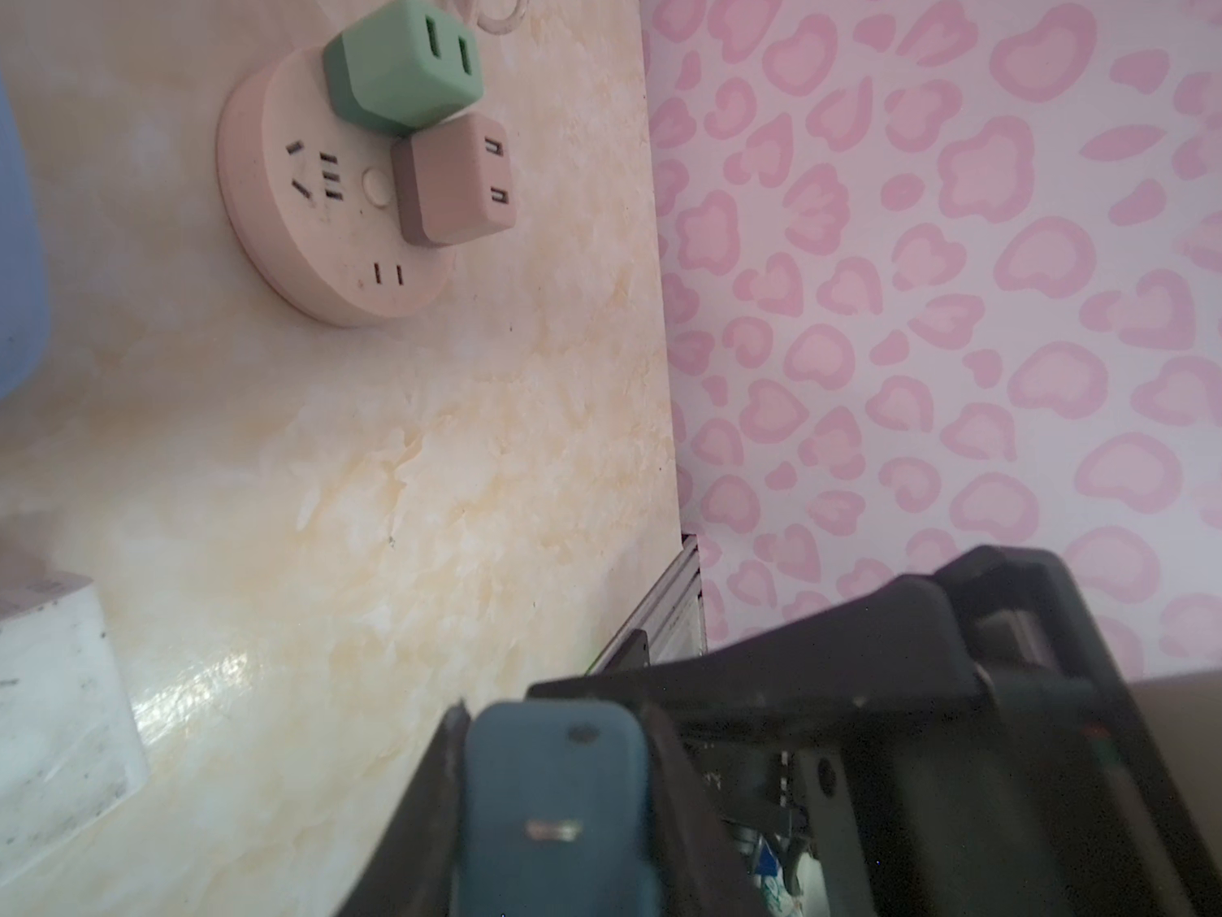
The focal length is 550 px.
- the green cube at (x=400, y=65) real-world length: 0.059 m
